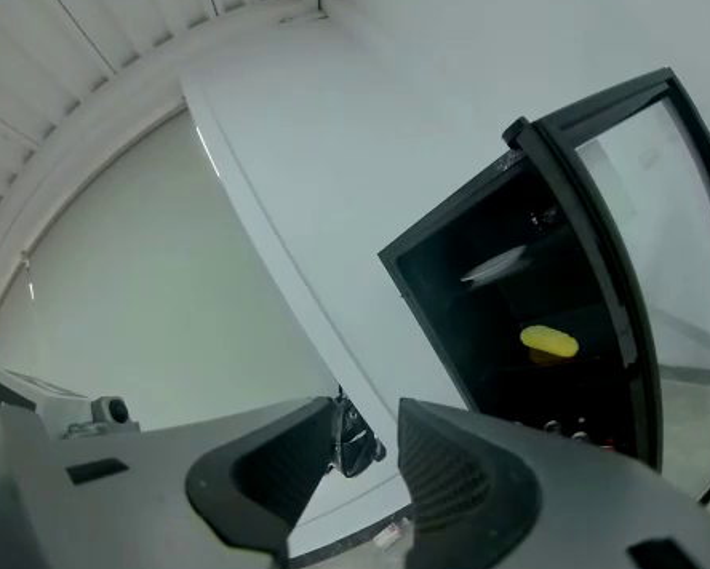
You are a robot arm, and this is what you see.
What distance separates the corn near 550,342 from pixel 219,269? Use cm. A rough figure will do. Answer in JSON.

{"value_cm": 130}

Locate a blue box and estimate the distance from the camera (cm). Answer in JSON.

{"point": null, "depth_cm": null}

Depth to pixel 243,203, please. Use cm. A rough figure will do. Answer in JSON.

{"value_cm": 92}

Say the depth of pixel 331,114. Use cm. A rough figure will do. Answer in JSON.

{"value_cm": 99}

